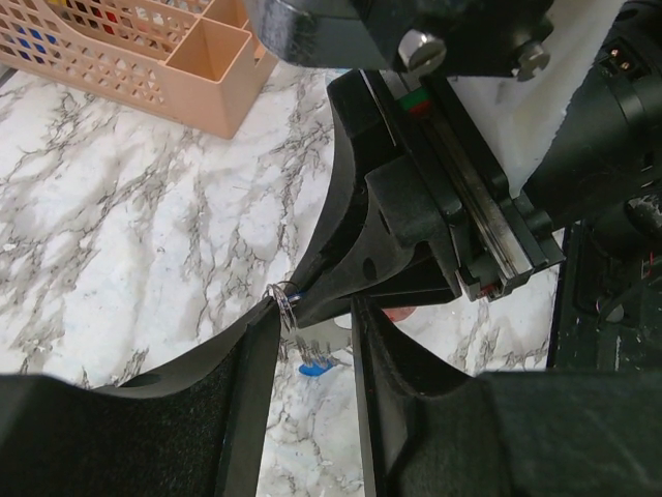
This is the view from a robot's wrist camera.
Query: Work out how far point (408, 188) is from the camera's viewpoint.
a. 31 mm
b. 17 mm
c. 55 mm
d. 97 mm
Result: d.
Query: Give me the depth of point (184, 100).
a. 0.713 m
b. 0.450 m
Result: b.
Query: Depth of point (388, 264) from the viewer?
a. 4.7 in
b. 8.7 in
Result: a.
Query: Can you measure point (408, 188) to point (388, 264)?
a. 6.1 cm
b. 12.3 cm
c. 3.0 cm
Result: c.
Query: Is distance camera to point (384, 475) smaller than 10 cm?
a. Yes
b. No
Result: a.
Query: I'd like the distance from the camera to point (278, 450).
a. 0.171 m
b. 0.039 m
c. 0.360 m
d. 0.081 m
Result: c.
